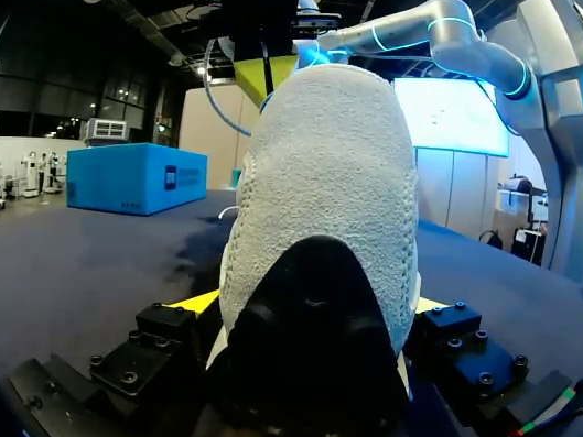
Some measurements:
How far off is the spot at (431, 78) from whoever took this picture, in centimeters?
~147.5 centimeters

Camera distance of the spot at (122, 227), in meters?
~0.306 meters

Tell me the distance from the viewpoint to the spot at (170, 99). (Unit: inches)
~195.7 inches

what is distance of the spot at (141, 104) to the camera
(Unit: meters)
~4.509 meters

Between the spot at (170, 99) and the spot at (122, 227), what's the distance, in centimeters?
~634.4 centimeters

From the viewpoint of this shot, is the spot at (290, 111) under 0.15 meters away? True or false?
true

